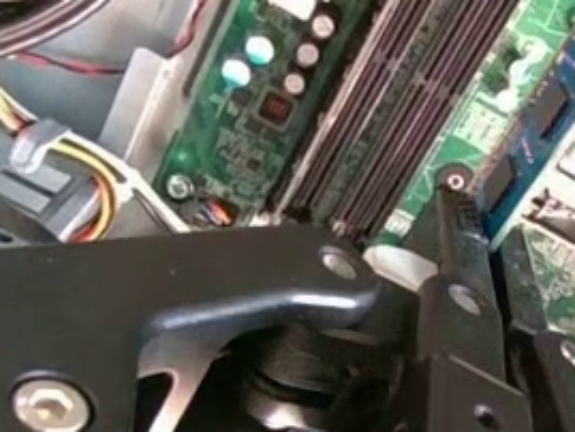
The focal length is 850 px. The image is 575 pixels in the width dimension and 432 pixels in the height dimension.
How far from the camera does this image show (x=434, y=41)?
9.34 inches

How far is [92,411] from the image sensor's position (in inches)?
3.03

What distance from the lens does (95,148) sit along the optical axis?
0.844 feet

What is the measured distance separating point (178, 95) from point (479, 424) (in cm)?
19.5

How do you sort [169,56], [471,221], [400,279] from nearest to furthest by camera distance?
[400,279], [471,221], [169,56]

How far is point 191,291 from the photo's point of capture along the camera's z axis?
0.099m

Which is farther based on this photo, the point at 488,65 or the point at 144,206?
the point at 144,206

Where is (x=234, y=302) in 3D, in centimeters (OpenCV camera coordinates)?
(-0.6, 1.0, 10.0)

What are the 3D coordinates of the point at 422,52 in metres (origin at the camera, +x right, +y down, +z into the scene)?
(0.038, -0.045, 0.239)

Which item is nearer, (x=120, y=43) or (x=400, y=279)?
(x=400, y=279)

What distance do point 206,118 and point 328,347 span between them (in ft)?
0.522

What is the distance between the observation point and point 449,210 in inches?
6.29

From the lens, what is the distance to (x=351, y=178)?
0.257 meters

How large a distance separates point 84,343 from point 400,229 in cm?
19.3

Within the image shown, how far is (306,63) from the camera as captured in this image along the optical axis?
0.239m

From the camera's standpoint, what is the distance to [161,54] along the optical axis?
268 millimetres

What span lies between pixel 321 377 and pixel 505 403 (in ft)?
0.088

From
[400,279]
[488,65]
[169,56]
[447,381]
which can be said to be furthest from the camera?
[169,56]

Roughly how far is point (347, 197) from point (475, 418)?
0.556 ft

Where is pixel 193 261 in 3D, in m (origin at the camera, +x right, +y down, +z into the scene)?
(-0.011, 0.006, 0.104)

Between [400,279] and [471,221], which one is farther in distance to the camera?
[471,221]

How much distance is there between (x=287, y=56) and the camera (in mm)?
249

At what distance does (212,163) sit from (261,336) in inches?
6.34
